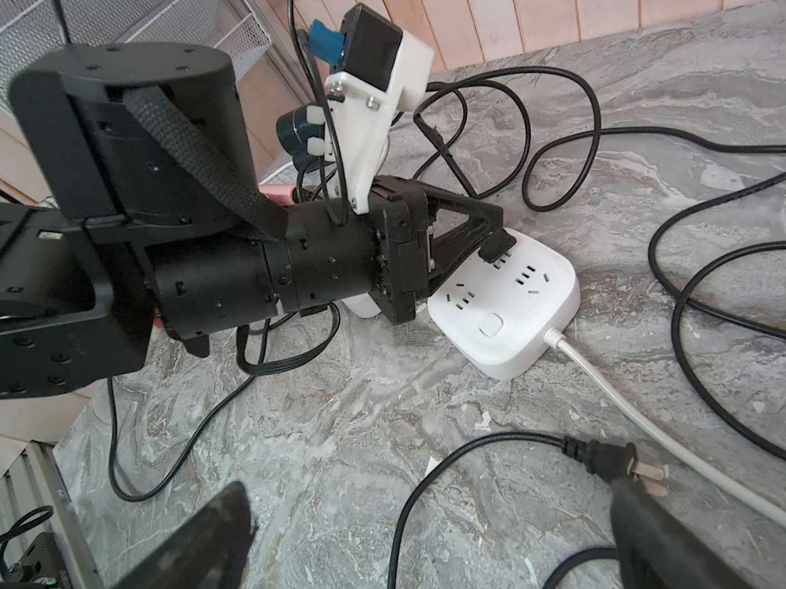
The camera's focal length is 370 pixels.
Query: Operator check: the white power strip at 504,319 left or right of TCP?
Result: My answer: right.
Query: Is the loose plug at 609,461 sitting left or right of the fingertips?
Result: I'd say right.
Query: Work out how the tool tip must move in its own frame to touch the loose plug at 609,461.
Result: The fingertips will meet the loose plug at 609,461 after a gripper-frame move of 9.4 cm right, 8.1 cm down and 8.1 cm forward.
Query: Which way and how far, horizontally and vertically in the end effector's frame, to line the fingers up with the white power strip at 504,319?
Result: It's 4.9 cm right and 5.0 cm down in the gripper's frame.
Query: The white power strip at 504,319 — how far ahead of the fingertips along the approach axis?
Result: 17.0 cm or so.
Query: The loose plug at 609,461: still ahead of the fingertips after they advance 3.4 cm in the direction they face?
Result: yes
